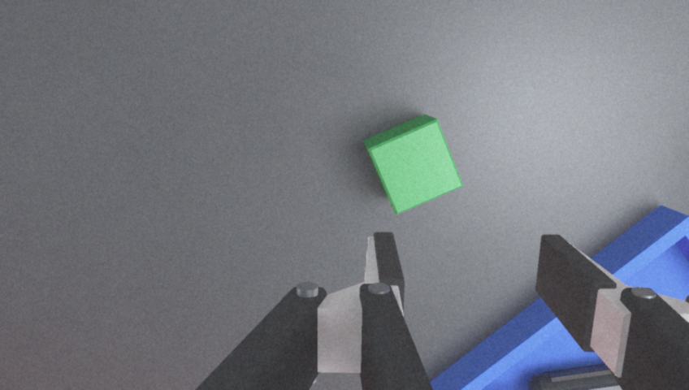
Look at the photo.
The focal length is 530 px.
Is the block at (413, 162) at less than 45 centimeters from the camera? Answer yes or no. Yes
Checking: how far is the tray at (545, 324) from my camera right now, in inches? 11.7 inches
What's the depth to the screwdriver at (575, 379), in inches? 12.2 inches
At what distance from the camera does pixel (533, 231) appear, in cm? 31.0 centimeters
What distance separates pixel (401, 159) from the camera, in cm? 26.2 centimeters
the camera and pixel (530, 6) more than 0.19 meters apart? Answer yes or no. Yes
